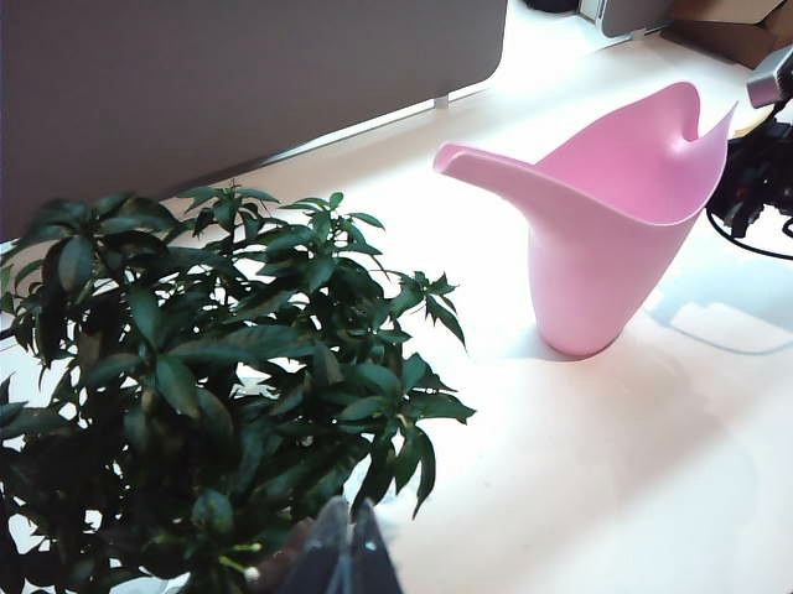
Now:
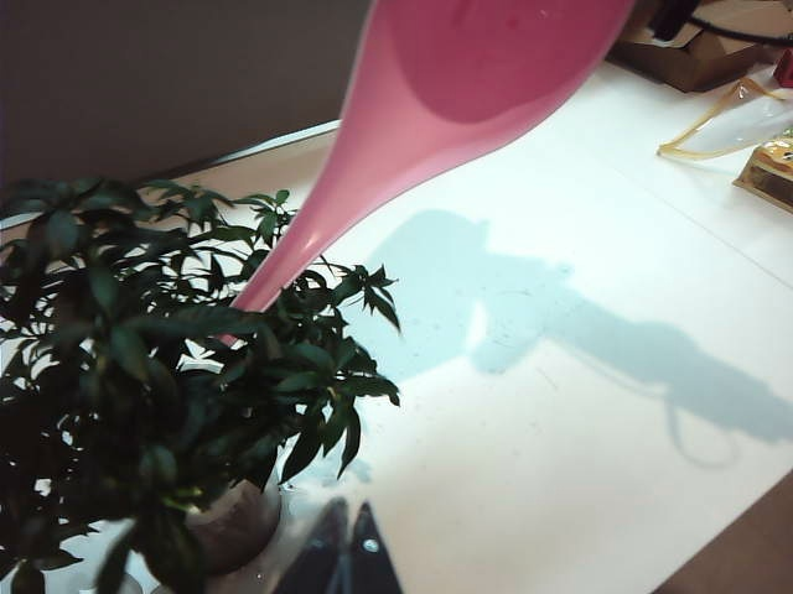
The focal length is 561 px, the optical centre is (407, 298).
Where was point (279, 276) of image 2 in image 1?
moved
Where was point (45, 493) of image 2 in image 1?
[95, 526]
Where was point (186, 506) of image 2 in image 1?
[244, 567]
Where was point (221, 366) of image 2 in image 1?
[277, 392]
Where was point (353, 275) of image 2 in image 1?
[413, 283]
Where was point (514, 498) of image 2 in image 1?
[593, 519]
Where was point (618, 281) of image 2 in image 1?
[698, 278]
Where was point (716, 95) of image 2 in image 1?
out of view
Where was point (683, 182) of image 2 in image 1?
hidden
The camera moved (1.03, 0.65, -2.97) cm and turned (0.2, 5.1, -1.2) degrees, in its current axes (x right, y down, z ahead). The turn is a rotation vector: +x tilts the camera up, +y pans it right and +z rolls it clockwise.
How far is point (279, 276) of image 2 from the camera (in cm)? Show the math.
Match in image 1: it moved, so can't triangulate
Depth by eye ~ 28.0 cm
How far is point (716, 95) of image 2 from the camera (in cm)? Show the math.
Match in image 1: out of view, so can't triangulate
Depth by eye ~ 97.7 cm
